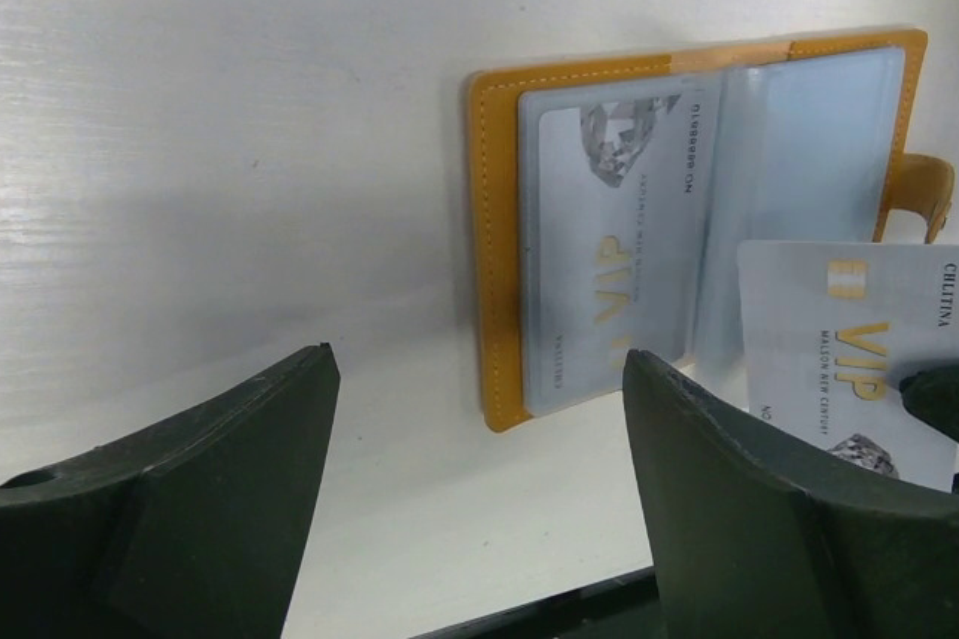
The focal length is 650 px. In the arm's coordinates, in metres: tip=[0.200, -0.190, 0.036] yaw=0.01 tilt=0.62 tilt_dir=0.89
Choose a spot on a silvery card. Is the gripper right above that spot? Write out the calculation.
Silvery card: pixel (617, 136)
Where the gripper would land: (438, 306)
Error right in the image ≈ 0.046 m
Error up in the image ≈ 0.044 m
Image right, in the arm's axes = (cos(yaw), sin(yaw)) = (cos(0.01), sin(0.01)) = (1.000, 0.010)
Image up, in the arm's axes = (-sin(yaw), cos(yaw)) = (-0.010, 1.000)
Move = error right · image right + error up · image up = 0.046 · (1.000, 0.010) + 0.044 · (-0.010, 1.000) = (0.046, 0.044) m
New position = tip + move = (0.200, -0.190) + (0.046, 0.044) = (0.246, -0.146) m
Length of the move = √(0.046² + 0.044²) = 0.064 m
Lined up (within 0.02 m)? 0.064 ≥ 0.02, so no
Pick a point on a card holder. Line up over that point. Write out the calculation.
Card holder: pixel (916, 188)
Where the gripper would land: (438, 306)
Error right in the image ≈ 0.174 m
Error up in the image ≈ 0.015 m
Image right, in the arm's axes = (cos(yaw), sin(yaw)) = (cos(0.01), sin(0.01)) = (1.000, 0.010)
Image up, in the arm's axes = (-sin(yaw), cos(yaw)) = (-0.010, 1.000)
Move = error right · image right + error up · image up = 0.174 · (1.000, 0.010) + 0.015 · (-0.010, 1.000) = (0.174, 0.017) m
New position = tip + move = (0.200, -0.190) + (0.174, 0.017) = (0.374, -0.173) m
Length of the move = √(0.174² + 0.017²) = 0.175 m
Already lined up (within 0.02 m)? 0.175 ≥ 0.02, so no
